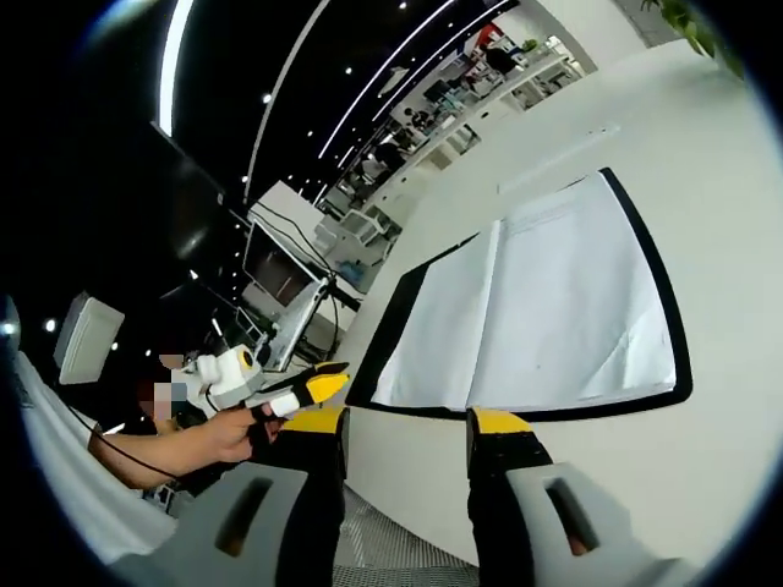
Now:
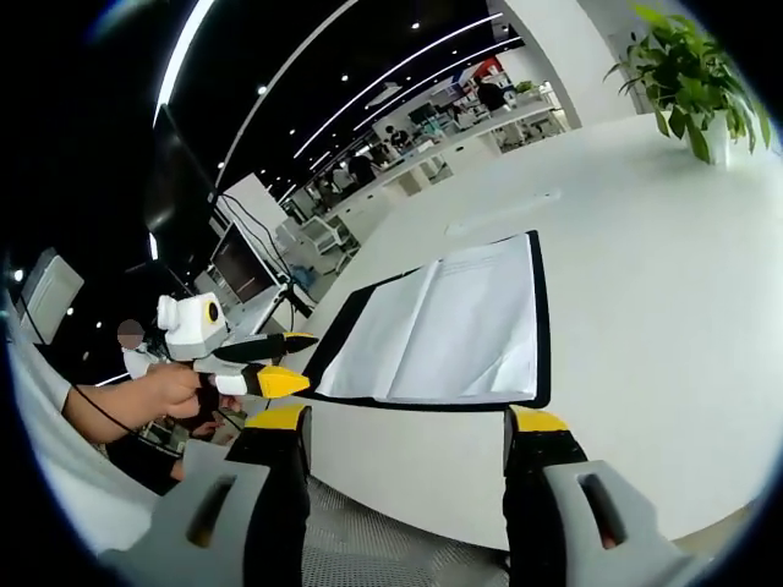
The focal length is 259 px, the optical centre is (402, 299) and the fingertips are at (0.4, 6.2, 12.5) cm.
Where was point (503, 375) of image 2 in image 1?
[634, 361]
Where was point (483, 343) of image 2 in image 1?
[594, 316]
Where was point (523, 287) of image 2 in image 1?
[623, 235]
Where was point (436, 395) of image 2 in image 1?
[539, 399]
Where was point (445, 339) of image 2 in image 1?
[537, 316]
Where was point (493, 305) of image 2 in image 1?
[592, 261]
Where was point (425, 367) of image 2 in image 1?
[515, 359]
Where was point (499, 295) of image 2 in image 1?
[596, 247]
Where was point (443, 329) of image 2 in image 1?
[530, 303]
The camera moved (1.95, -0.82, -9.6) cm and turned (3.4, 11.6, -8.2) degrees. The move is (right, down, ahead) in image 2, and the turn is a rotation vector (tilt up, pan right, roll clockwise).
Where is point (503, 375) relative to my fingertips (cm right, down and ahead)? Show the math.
Match in image 1: (634, 361)
Lens distortion: too large to triangulate
Depth ≈ 23.9 cm
Right of the camera ≈ 10.2 cm
Down from the camera ≈ 7.7 cm
Offset = (right, down, depth) − fingertips = (10.2, 7.7, 23.9) − (0.4, 6.2, 12.5) = (9.8, 1.5, 11.4) cm
If I closed now, would that point be between the fingertips? no
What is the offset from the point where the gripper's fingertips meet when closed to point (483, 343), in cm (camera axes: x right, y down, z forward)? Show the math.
Match in image 1: (594, 316)
Lens distortion: too large to triangulate
Depth ≈ 29.1 cm
Right of the camera ≈ 9.6 cm
Down from the camera ≈ 5.2 cm
Offset = (right, down, depth) − fingertips = (9.6, 5.2, 29.1) − (0.4, 6.2, 12.5) = (9.2, -1.0, 16.6) cm
If I closed now, would that point be between the fingertips? no
